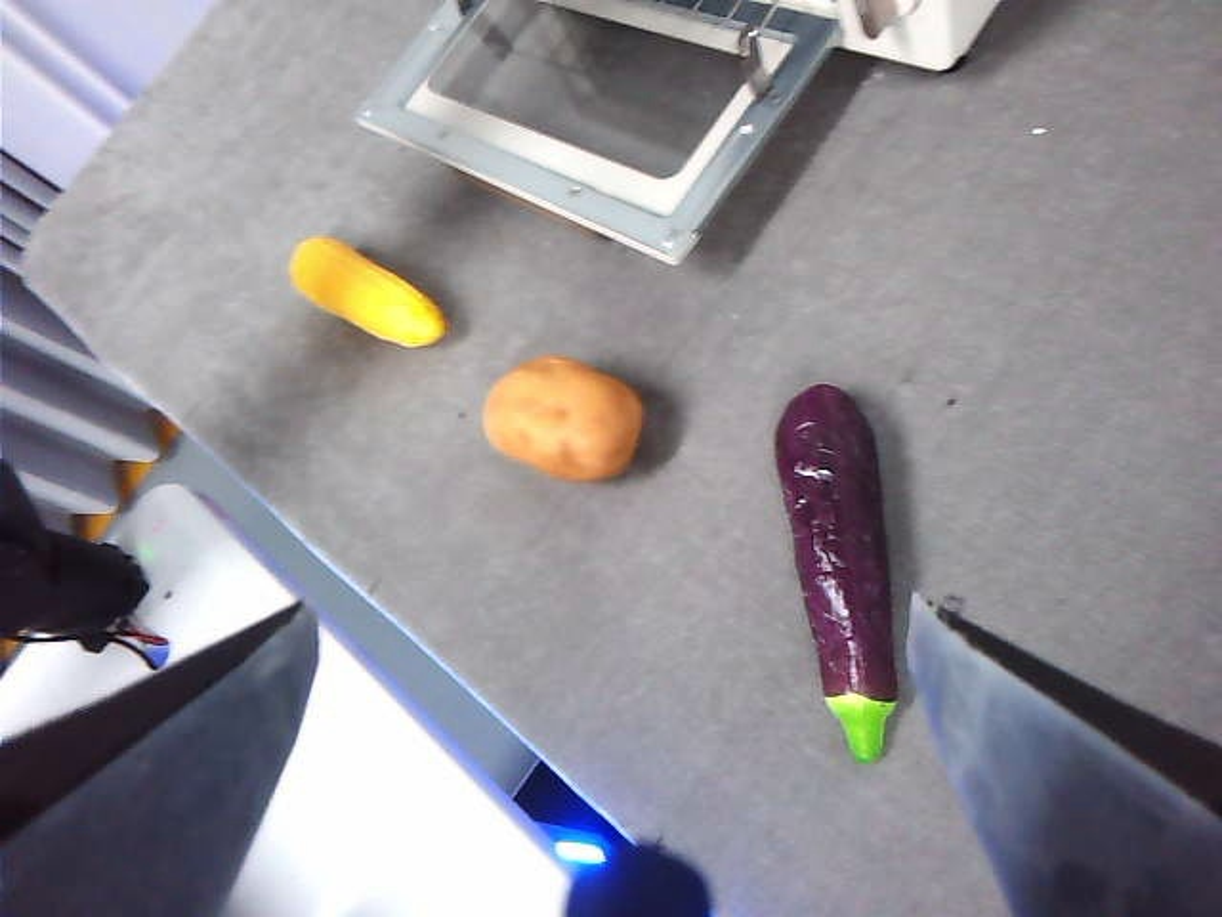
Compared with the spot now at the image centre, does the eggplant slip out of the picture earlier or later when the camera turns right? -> later
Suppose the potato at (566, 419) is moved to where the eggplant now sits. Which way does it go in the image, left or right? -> right
